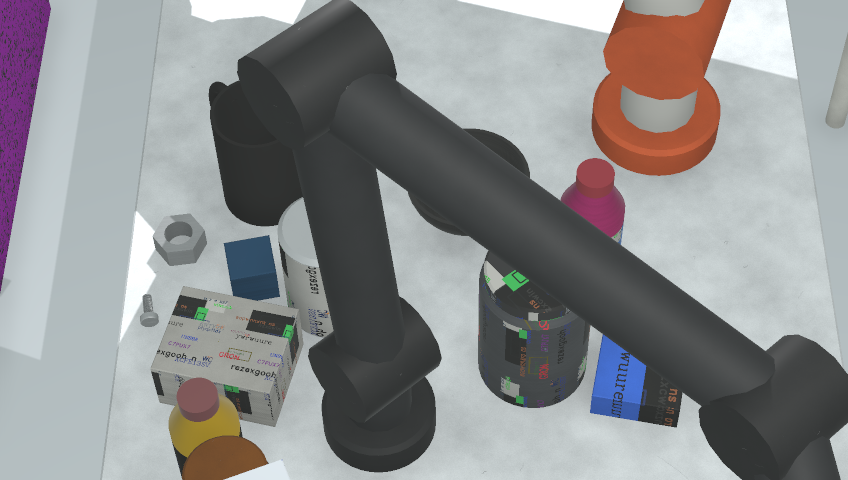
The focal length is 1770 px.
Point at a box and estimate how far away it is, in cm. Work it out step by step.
Position in the image: (230, 351)
Opposite edges: (161, 341), (294, 369)
Apparent size = √((294 − 161)² + (369 − 341)²) = 136 px
True size ≈ 10.9 cm
Depth = focal length × true size ÷ apparent size = 1770 × 10.9 ÷ 136 = 141.9 cm
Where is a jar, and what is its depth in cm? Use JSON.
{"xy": [527, 339], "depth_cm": 133.1}
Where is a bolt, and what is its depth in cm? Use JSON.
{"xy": [148, 313], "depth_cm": 146.1}
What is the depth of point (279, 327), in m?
1.41
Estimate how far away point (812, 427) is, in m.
1.09
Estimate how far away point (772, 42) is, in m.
1.65
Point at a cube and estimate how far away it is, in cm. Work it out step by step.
Position in the image: (252, 268)
Opposite edges: (246, 239), (257, 300)
Apparent size = √((257 − 246)² + (300 − 239)²) = 62 px
True size ≈ 5.2 cm
Depth = focal length × true size ÷ apparent size = 1770 × 5.2 ÷ 62 = 148.5 cm
